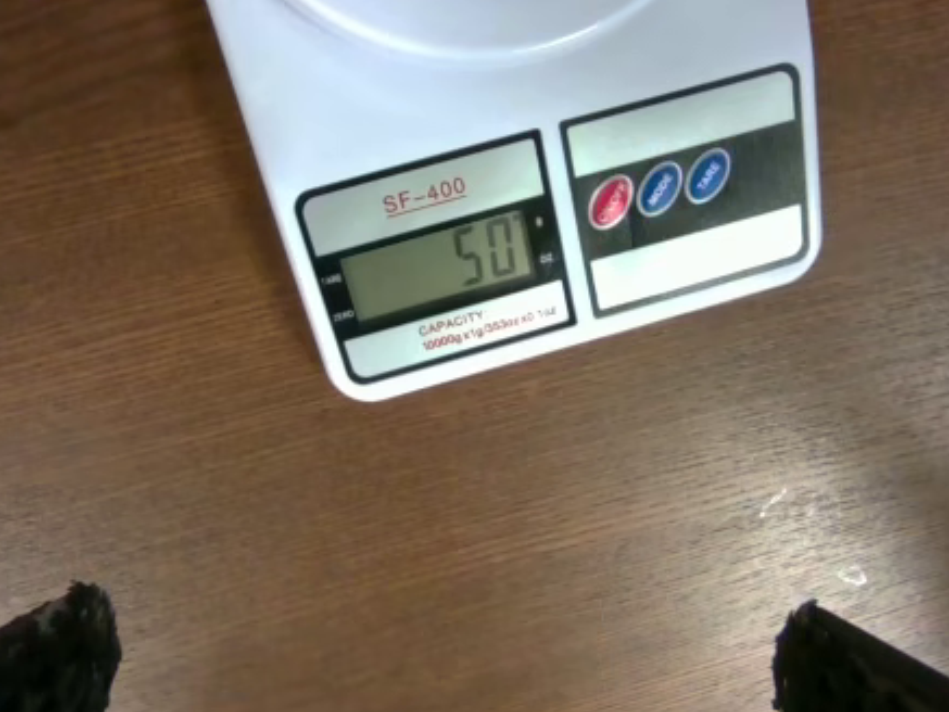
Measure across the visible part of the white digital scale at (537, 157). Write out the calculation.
Actual size ≈ 15.6 cm
Edges: (270, 198), (819, 198)
Size in pixels = 819 − 270 = 549 px
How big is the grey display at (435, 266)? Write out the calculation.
Actual size ≈ 5.1 cm
Edges: (350, 289), (528, 241)
Size in pixels = √((528 − 350)² + (289 − 241)²) = 184 px
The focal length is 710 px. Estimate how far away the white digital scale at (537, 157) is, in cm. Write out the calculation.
Depth = focal length × actual size ÷ size in pixels = 710 × 15.6 ÷ 549 = 20.2 cm
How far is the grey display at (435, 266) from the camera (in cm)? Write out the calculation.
Depth = focal length × actual size ÷ size in pixels = 710 × 5.1 ÷ 184 = 19.7 cm
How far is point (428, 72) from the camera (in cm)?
17.9
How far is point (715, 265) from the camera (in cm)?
20.7
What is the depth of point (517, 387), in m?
0.225
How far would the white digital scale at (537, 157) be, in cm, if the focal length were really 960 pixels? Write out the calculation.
Depth = focal length × actual size ÷ size in pixels = 960 × 15.6 ÷ 549 = 27.3 cm
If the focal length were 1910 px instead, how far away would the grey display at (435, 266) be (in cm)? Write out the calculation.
Depth = focal length × actual size ÷ size in pixels = 1910 × 5.1 ÷ 184 = 52.9 cm
